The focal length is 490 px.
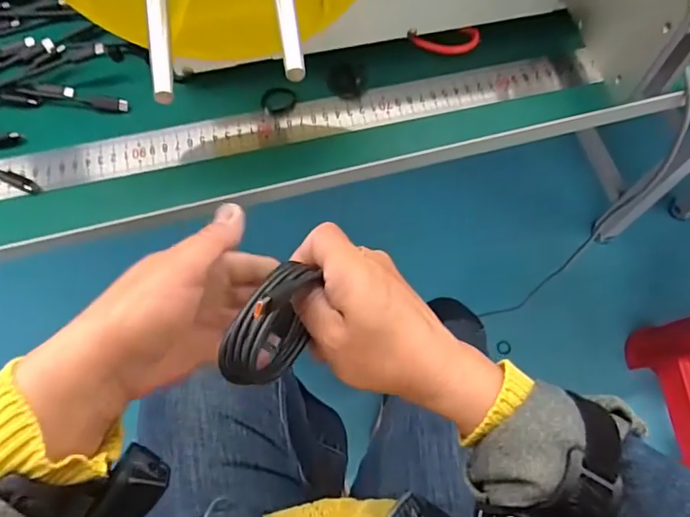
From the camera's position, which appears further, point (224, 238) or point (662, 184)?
point (662, 184)

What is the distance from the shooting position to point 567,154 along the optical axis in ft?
3.80

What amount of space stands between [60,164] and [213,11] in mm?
185

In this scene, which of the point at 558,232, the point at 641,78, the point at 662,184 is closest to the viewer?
the point at 641,78

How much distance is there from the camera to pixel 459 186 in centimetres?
126.5

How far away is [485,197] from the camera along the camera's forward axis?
49.57 inches

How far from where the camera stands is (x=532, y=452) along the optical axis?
236 mm

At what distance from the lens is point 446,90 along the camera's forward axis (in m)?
0.41

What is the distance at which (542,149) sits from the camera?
118.3cm

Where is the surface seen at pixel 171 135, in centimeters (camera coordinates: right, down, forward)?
(-13.9, -9.9, 39.7)

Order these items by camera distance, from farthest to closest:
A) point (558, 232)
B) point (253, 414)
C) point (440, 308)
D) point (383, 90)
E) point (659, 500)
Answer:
point (558, 232) > point (440, 308) > point (253, 414) > point (383, 90) > point (659, 500)

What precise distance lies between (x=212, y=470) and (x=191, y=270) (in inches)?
10.22

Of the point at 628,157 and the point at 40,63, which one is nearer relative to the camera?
the point at 40,63

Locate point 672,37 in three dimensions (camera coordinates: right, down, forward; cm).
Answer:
(20.0, -13.5, 30.2)

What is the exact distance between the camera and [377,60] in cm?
42.0

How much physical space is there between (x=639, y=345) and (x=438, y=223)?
532 mm

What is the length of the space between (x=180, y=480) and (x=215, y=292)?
22.9 centimetres

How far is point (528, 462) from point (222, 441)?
29.3 centimetres

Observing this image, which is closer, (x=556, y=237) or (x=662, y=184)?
(x=662, y=184)

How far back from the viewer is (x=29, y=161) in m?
0.39

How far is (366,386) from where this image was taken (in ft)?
0.82

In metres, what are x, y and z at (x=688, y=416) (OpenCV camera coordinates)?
(0.617, 0.283, 0.887)

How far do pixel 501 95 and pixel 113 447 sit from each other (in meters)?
0.37
